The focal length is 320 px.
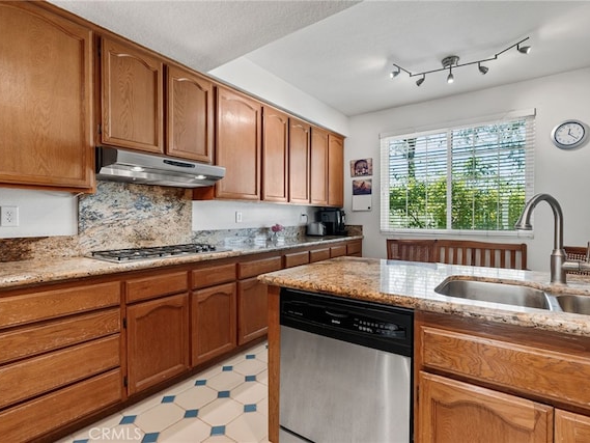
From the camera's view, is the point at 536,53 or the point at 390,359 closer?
the point at 390,359

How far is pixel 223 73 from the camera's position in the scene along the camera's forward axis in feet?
8.75

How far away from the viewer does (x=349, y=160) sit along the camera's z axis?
4.55 m

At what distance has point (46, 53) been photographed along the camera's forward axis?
178 centimetres

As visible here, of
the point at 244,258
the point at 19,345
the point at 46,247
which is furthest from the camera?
the point at 244,258

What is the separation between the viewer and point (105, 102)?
2026mm

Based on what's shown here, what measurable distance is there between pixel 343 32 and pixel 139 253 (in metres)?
2.21

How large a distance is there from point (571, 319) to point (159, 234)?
2.63m

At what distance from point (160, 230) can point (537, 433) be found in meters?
2.60

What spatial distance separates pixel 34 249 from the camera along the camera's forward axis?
1.99m

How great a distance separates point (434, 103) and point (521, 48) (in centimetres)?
133

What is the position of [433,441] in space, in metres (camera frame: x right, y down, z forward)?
(0.49, 0.78, 1.10)

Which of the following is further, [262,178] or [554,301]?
[262,178]

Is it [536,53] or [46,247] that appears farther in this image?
[536,53]

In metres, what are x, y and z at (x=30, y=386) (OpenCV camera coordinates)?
(-1.26, 0.79, 1.54)

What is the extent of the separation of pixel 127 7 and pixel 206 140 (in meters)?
1.03

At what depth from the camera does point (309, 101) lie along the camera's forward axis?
3726mm

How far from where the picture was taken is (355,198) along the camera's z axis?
14.7ft

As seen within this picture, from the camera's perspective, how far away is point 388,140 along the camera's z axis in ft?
13.7

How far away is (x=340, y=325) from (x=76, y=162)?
1.80 meters

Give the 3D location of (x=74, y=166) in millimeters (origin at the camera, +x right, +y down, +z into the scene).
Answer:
(-1315, -328, 1910)

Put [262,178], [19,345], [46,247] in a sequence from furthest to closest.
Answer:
[262,178] > [46,247] > [19,345]

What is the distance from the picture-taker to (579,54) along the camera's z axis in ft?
8.87
